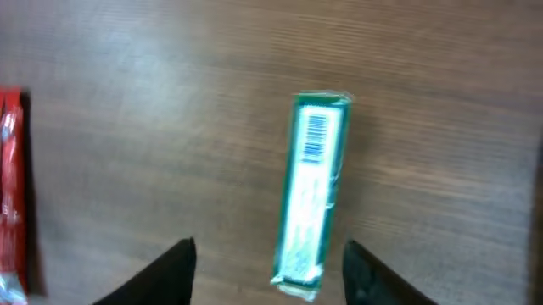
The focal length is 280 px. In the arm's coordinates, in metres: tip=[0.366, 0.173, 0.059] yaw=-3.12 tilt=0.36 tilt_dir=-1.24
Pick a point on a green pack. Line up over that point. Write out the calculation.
Green pack: at (310, 199)
Going straight down, the gripper lands at: (283, 200)
Error right in the image ≈ 0.014 m
Error up in the image ≈ 0.012 m
Image right, in the arm's axes = (cos(yaw), sin(yaw)) = (cos(-3.12), sin(-3.12)) = (-1.000, -0.022)
Image up, in the arm's axes = (-sin(yaw), cos(yaw)) = (0.022, -1.000)
Move = error right × image right + error up × image up = 0.014 × (-1.000, -0.022) + 0.012 × (0.022, -1.000) = (-0.014, -0.012) m
Target = tip + move = (0.366, 0.173) + (-0.014, -0.012) = (0.352, 0.161) m
Length of the move = √((-0.014)² + (-0.012)²) = 0.018 m
Lined up before the move (within 0.02 m)? 0.018 < 0.02, so yes
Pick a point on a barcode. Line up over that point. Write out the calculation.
Barcode: at (316, 138)
Going straight down, the gripper lands at: (283, 200)
Error right in the image ≈ 0.017 m
Error up in the image ≈ 0.039 m
Image right, in the arm's axes = (cos(yaw), sin(yaw)) = (cos(-3.12), sin(-3.12)) = (-1.000, -0.022)
Image up, in the arm's axes = (-sin(yaw), cos(yaw)) = (0.022, -1.000)
Move = error right × image right + error up × image up = 0.017 × (-1.000, -0.022) + 0.039 × (0.022, -1.000) = (-0.016, -0.039) m
Target = tip + move = (0.366, 0.173) + (-0.016, -0.039) = (0.350, 0.134) m
Length of the move = √((-0.016)² + (-0.039)²) = 0.042 m
Lined up before the move (within 0.02 m)? 0.042 ≥ 0.02, so no
